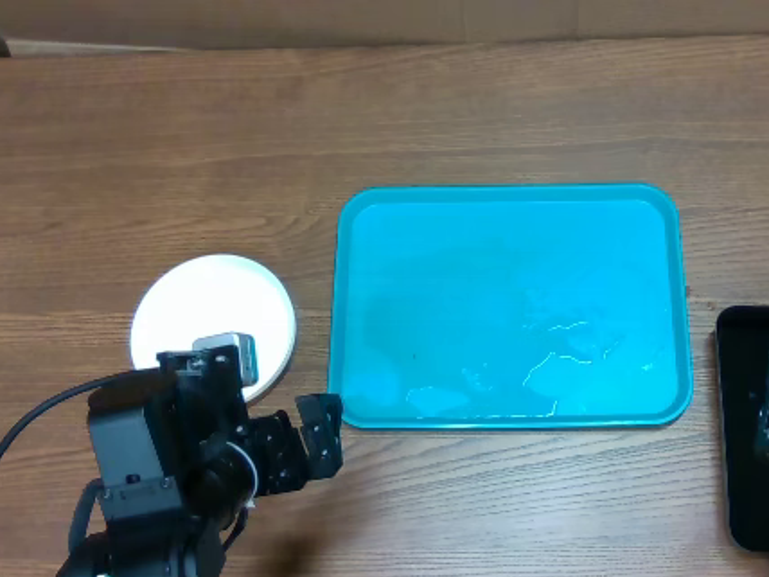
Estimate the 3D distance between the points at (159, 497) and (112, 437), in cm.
4.7
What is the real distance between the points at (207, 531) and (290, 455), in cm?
12.5
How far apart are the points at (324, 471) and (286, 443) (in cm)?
4.3
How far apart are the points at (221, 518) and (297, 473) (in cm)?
7.5
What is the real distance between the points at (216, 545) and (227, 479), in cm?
7.3
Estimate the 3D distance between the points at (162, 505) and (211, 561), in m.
0.049
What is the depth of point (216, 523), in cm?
52.8
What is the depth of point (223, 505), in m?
0.573
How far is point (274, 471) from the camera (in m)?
0.637
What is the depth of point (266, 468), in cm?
63.3
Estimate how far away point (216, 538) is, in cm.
52.2
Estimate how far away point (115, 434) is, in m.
0.504
